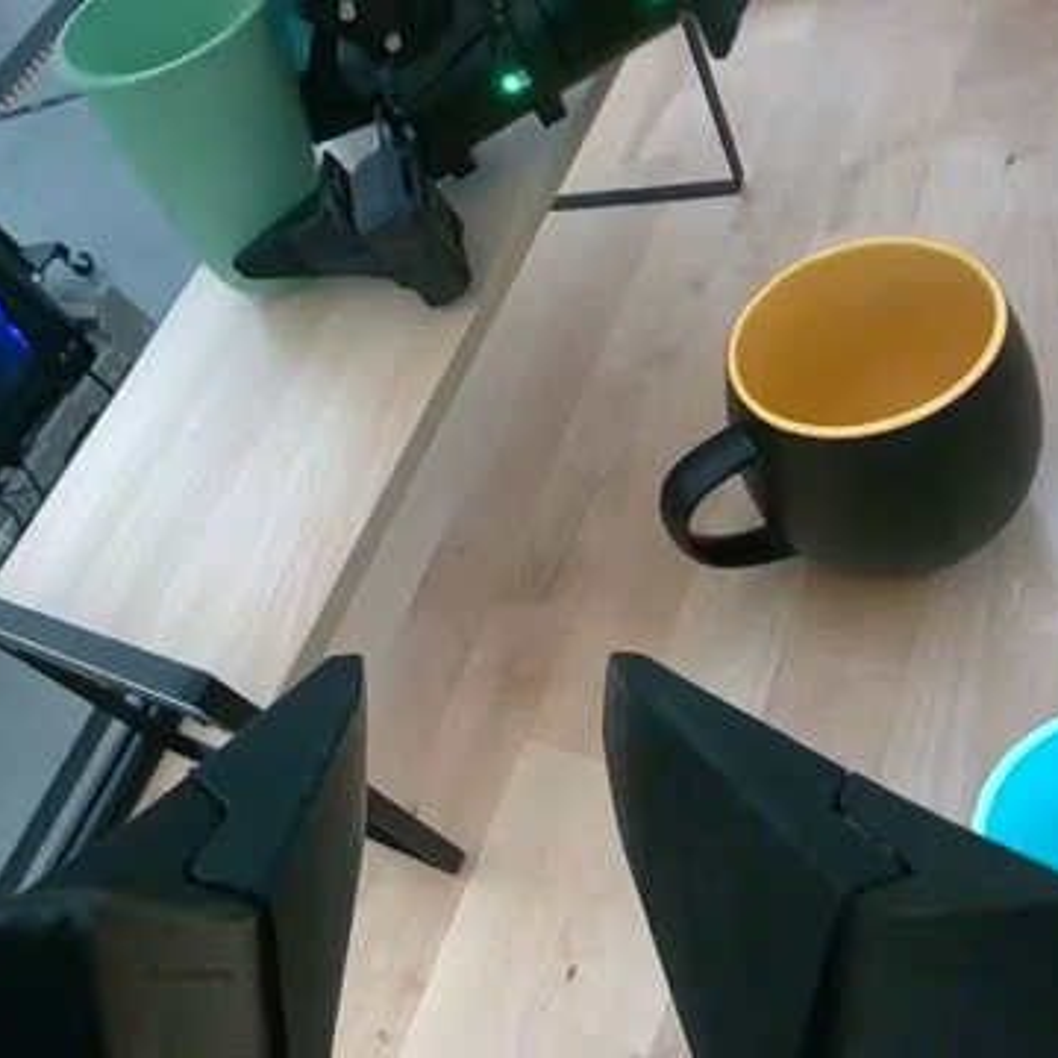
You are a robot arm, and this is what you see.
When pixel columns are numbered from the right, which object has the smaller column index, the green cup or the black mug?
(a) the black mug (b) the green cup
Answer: a
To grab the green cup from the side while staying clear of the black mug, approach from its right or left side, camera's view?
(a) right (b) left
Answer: b
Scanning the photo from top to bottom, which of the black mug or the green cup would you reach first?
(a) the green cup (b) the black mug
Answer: a
